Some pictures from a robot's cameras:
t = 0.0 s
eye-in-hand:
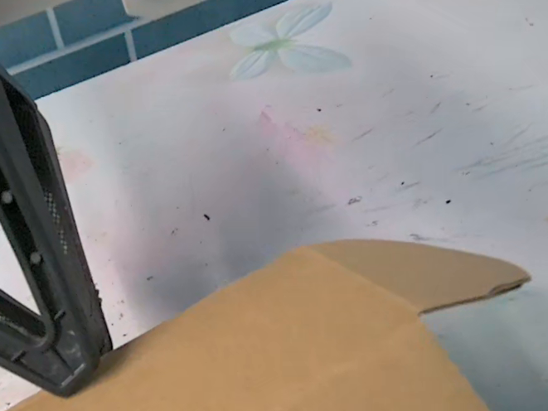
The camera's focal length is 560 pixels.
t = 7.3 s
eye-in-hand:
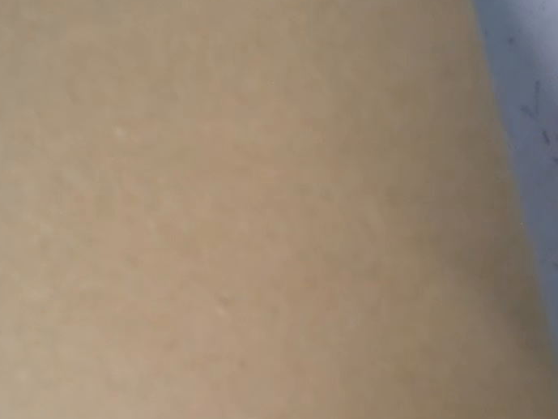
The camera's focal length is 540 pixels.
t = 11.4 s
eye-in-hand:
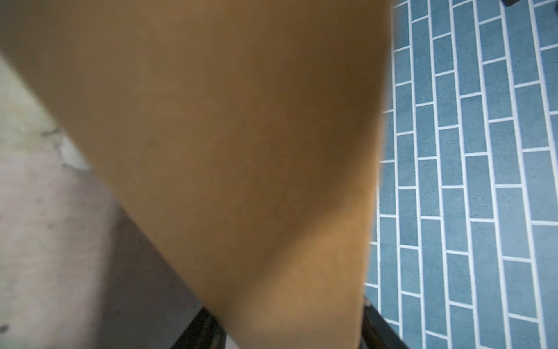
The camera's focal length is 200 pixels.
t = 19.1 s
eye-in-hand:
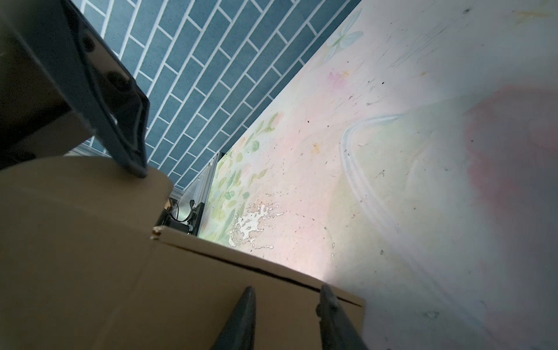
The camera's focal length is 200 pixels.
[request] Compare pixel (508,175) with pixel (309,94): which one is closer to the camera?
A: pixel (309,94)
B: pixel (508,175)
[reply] B
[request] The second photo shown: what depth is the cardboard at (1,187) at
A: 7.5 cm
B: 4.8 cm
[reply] A
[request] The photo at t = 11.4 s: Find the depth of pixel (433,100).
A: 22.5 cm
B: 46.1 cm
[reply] B
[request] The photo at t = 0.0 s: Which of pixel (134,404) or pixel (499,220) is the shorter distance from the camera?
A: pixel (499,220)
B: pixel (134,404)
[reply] B
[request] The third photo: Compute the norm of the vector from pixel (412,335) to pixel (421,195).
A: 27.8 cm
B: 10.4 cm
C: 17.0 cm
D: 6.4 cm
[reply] A
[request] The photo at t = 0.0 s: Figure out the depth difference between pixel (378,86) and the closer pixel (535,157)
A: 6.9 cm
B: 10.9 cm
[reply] A
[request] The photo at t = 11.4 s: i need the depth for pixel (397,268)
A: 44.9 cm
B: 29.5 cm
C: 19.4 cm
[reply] A
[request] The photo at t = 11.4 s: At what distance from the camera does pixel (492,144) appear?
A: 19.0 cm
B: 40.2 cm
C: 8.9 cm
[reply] B
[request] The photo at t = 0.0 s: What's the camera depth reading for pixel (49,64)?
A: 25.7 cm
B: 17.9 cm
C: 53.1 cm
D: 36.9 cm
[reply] C
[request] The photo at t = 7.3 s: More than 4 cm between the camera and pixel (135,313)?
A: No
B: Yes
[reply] B
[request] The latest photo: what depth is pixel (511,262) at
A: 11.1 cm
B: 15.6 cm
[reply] A
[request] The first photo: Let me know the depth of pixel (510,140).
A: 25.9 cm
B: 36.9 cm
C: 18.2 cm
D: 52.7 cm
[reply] B
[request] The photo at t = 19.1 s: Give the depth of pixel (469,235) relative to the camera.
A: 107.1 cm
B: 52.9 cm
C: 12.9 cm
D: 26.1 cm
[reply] C
